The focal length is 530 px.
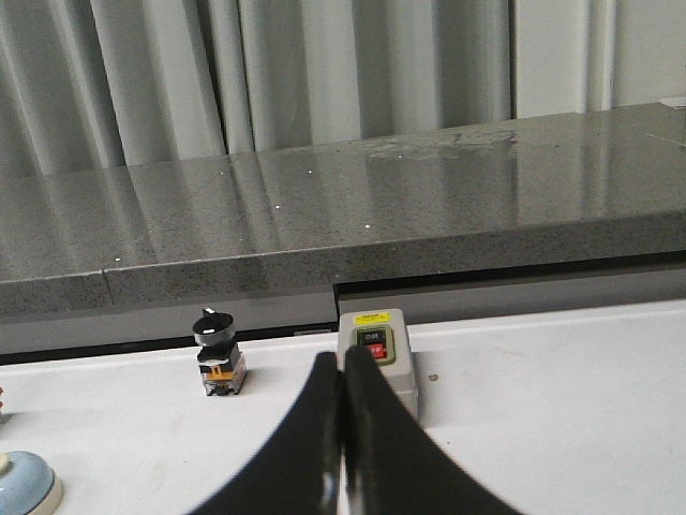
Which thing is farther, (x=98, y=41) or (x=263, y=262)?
(x=98, y=41)

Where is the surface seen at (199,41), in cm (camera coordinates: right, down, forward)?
(-28.0, -40.8, 106.4)

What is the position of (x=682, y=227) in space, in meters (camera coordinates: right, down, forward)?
(0.312, -0.016, 0.485)

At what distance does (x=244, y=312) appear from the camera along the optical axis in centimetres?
54.5

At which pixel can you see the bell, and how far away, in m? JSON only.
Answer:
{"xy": [27, 480], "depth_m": 0.357}

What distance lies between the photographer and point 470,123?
113.4cm

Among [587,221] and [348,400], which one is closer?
[348,400]

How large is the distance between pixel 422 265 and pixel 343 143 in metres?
0.632

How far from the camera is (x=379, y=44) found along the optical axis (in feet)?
3.571

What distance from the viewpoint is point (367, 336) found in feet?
1.412

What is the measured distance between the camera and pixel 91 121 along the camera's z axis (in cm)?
112.8

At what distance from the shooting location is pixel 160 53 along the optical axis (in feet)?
3.506

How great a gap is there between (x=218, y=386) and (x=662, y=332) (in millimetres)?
399

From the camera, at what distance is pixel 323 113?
1.134m

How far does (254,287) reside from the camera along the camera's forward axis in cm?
52.4

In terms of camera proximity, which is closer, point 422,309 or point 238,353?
point 238,353

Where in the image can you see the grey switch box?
[376,354]

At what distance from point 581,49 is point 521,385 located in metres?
0.812

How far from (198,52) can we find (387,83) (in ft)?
1.281
